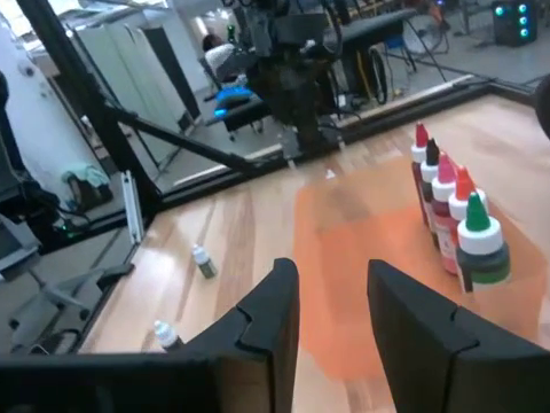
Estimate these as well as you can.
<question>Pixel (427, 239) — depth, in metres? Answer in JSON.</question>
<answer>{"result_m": 0.402}</answer>
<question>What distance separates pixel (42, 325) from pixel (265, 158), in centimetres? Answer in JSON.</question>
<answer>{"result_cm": 217.2}</answer>
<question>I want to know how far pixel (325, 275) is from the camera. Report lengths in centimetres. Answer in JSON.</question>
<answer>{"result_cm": 41.2}</answer>
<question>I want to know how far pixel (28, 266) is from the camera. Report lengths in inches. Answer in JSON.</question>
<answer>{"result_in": 82.9}</answer>
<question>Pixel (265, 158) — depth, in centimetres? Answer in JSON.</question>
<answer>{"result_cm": 79.3}</answer>
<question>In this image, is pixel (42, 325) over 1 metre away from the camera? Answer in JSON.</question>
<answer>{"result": true}</answer>
